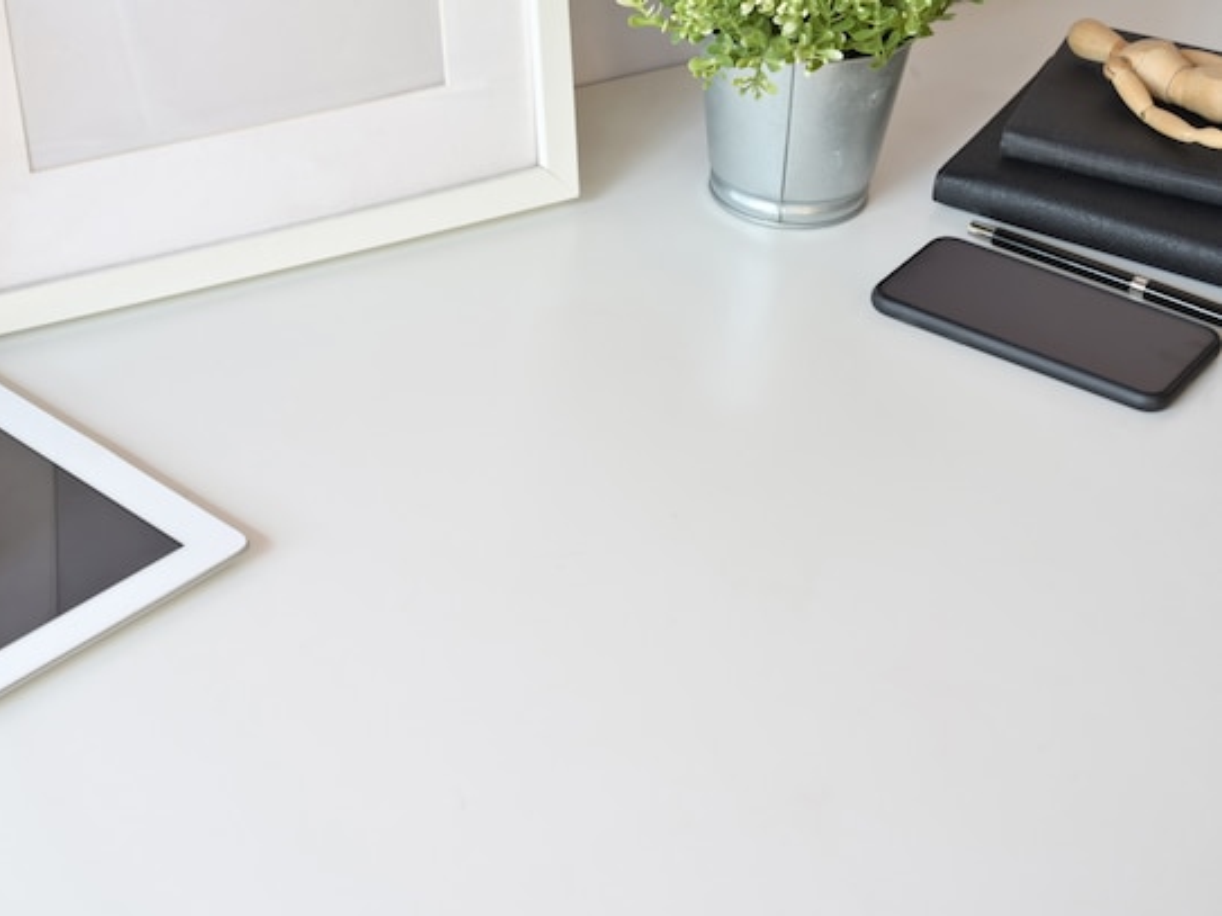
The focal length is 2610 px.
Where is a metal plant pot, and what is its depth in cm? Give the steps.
Position in the image: (802, 140)
Opposite edges: (710, 187), (908, 59)
Apparent size = sqrt((908 - 710)**2 + (187 - 59)**2) = 236 px
Actual size ~ 11.5 cm
Depth = focal length * actual size / apparent size = 2610 * 11.5 / 236 = 127.2 cm
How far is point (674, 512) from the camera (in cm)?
110.9
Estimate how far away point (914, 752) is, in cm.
101.2
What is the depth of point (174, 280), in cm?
121.7
